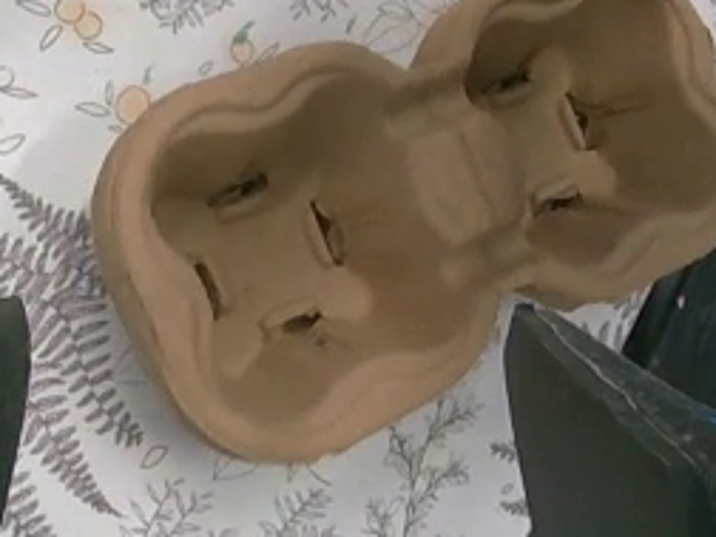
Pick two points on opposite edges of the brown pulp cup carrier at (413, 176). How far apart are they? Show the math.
True span ≈ 9.3 cm
Edges: (367, 48), (479, 355)
Span in the image = √((479 − 367)² + (355 − 48)²) = 327 px
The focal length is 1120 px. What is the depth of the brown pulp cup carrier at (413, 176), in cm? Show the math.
Distance from the camera = focal length × true span / span in the image = 1120 × 9.3 / 327 = 31.9 cm
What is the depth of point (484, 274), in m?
0.33
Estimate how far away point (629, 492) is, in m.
0.10
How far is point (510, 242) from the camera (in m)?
0.33
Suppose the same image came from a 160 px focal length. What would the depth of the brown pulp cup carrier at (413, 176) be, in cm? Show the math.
Distance from the camera = focal length × true span / span in the image = 160 × 9.3 / 327 = 4.6 cm
